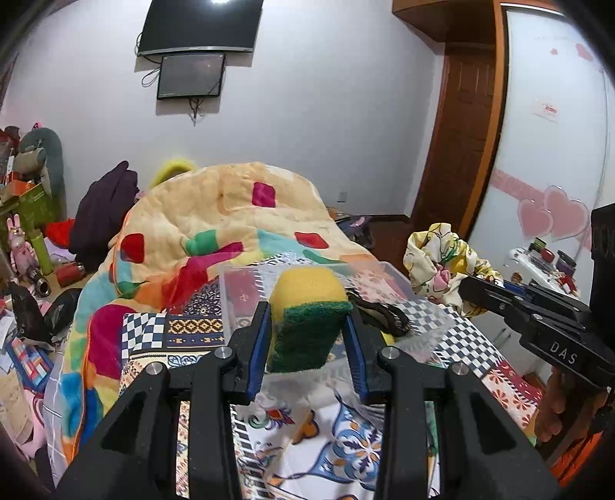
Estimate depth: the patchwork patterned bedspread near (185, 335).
It's roughly 25.1 centimeters from the lens.
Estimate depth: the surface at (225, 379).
It's roughly 6.9 centimeters from the lens.
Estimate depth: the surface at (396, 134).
It's roughly 181.9 centimeters from the lens.
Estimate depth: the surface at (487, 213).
It's roughly 101.7 centimeters from the lens.
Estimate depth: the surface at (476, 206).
It's roughly 104.7 centimeters from the lens.
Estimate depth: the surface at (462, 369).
It's roughly 6.2 centimeters from the lens.
